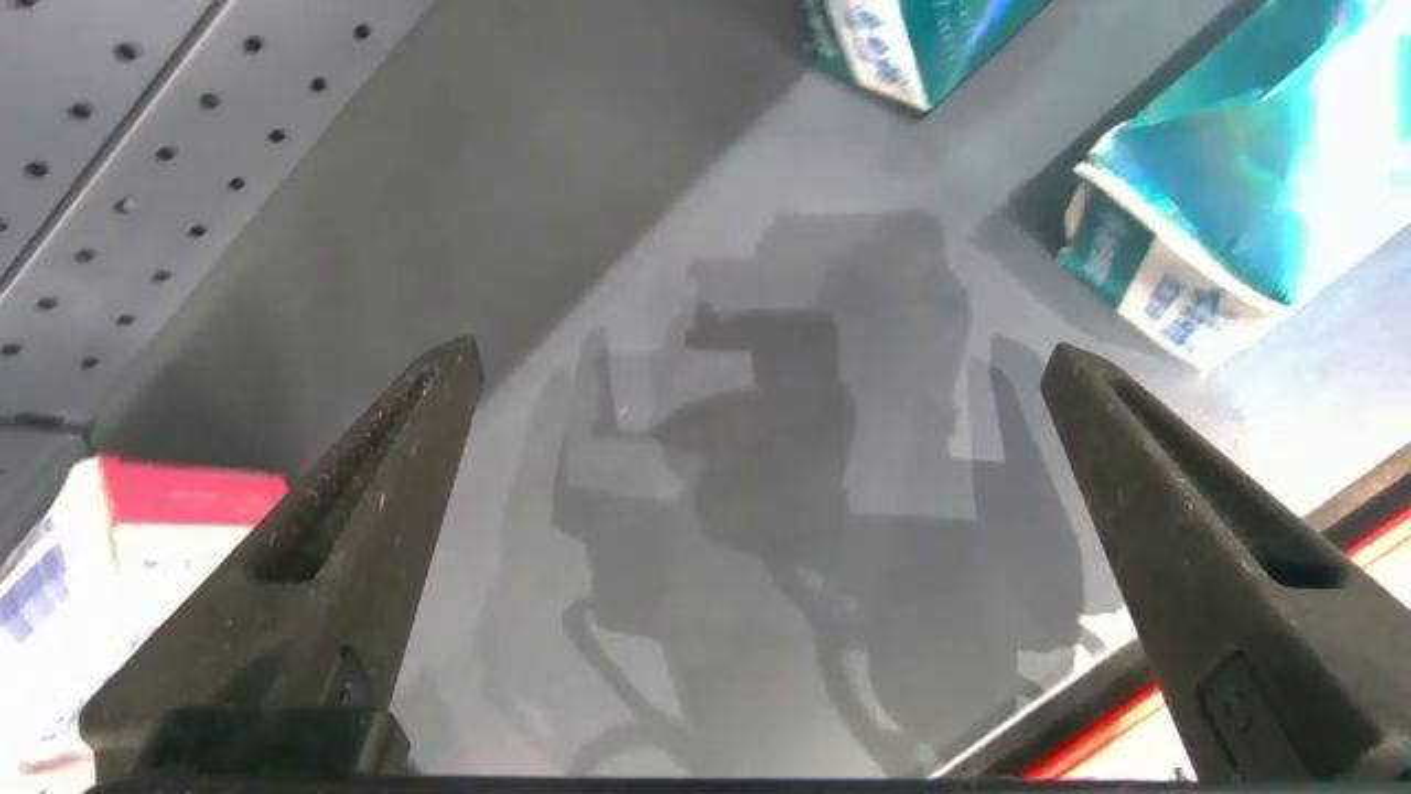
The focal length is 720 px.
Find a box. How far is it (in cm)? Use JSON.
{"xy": [1242, 197], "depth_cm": 10.5}
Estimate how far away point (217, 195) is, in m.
0.27
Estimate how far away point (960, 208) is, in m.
0.17
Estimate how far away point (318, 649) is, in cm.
7.2
